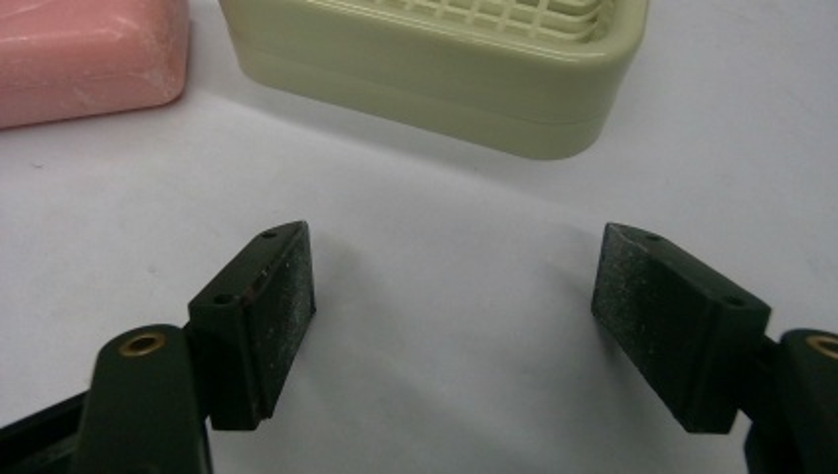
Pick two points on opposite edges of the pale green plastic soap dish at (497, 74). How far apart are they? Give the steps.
True size ≈ 10.7 cm
Opposite edges: (255, 79), (619, 79)
Apparent size = 619 - 255 = 364 px
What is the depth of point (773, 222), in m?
0.117
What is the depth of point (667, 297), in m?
0.070
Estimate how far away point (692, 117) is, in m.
0.136
